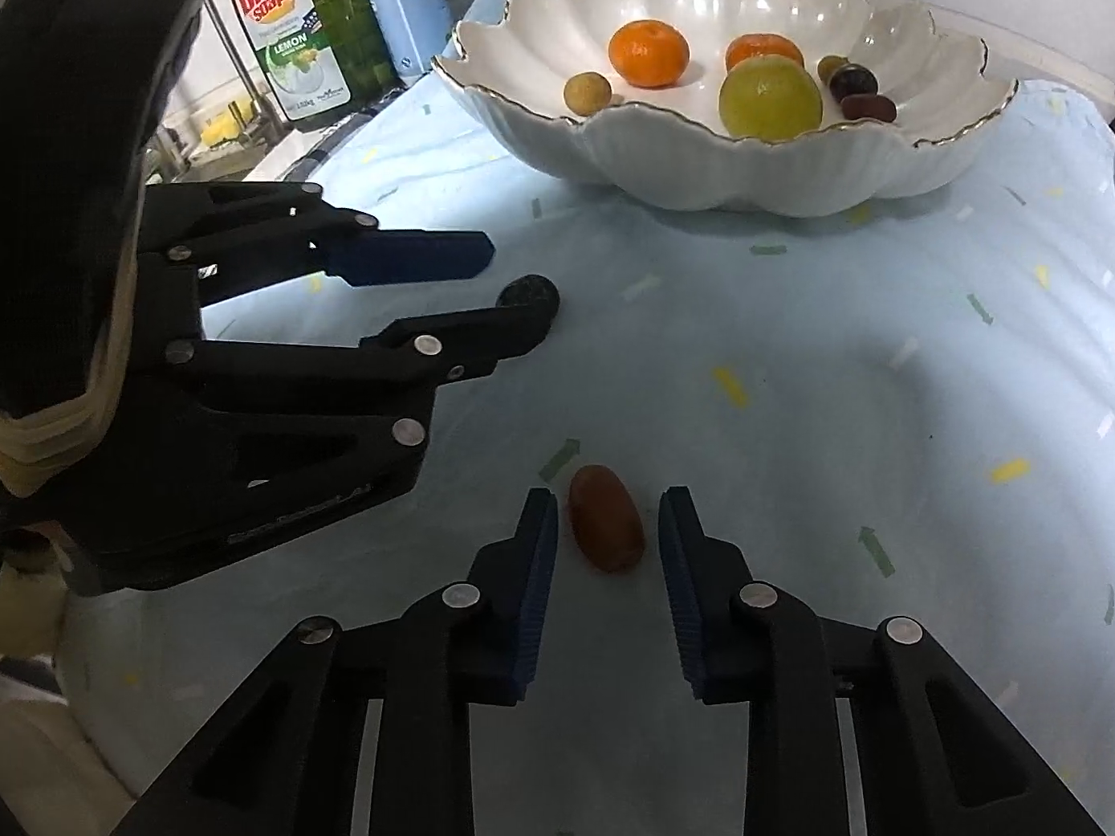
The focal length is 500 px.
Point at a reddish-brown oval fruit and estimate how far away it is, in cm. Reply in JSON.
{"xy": [605, 528], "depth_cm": 12.0}
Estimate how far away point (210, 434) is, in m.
0.07
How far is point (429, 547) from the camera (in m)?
0.13
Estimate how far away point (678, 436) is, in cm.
14.4
